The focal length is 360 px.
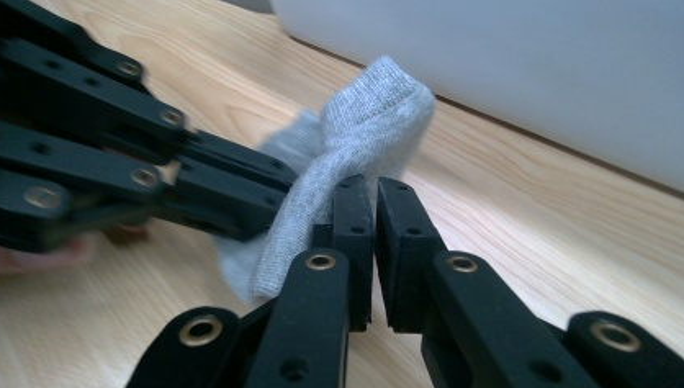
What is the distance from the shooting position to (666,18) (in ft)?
0.331

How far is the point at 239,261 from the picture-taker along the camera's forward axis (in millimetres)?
108

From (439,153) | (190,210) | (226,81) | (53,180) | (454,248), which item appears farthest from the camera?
(226,81)

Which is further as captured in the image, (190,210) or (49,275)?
(49,275)

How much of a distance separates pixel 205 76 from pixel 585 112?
0.637ft

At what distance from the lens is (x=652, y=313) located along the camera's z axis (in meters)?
0.114

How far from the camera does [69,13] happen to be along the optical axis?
27.2cm

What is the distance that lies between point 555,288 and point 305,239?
90 mm

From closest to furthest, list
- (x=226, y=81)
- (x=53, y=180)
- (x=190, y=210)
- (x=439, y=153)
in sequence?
(x=53, y=180), (x=190, y=210), (x=439, y=153), (x=226, y=81)

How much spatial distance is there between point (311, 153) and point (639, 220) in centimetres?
12.5

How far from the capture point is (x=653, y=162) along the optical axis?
0.133 meters

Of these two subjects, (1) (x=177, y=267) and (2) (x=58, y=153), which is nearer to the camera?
(2) (x=58, y=153)

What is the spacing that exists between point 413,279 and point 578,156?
12.2cm

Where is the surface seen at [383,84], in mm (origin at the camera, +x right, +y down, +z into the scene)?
(11, -29, 95)

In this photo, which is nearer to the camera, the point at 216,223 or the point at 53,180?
the point at 53,180

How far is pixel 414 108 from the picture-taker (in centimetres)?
9.6

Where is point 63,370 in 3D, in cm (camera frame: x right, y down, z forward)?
(-9.4, 6.0, 11.8)

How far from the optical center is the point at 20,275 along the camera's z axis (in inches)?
5.55

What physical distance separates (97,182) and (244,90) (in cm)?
12.3

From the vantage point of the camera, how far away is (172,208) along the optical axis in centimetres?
10.4

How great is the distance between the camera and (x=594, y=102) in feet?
0.428

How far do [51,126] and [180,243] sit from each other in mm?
59

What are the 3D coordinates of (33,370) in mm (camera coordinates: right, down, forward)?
(-105, 60, 119)
